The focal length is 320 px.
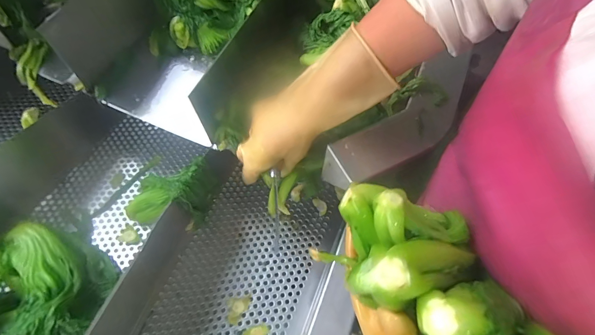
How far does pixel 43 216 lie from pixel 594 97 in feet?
2.465

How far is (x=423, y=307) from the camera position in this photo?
18.3 cm

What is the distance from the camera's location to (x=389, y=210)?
210mm

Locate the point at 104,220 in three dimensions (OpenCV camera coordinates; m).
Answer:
(-0.356, 0.097, 0.597)

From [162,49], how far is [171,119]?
0.165 m

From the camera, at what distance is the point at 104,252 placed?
57.3cm

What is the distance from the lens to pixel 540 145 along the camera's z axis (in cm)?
19.7

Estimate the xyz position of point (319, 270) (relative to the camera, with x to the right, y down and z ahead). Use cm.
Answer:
(3.8, 18.1, 57.1)

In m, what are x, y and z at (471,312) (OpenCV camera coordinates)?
(0.088, 0.074, 0.165)

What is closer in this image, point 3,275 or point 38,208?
point 3,275

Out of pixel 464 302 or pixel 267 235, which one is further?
pixel 267 235

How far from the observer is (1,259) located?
19.06 inches

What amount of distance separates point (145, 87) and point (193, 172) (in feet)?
0.737

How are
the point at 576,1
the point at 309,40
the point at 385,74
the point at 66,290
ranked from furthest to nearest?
the point at 309,40
the point at 66,290
the point at 385,74
the point at 576,1

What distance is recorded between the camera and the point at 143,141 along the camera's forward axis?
68.7 centimetres

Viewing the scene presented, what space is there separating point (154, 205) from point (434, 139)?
455mm

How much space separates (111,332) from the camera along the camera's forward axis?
0.497m

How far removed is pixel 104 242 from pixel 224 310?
0.251 metres

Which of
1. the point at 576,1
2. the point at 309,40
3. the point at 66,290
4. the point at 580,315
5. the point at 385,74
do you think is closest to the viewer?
the point at 580,315

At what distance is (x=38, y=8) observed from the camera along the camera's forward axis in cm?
66.4

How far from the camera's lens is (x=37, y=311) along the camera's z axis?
0.446 metres

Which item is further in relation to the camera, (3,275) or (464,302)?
(3,275)

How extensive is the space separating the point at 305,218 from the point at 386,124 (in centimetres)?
25.2
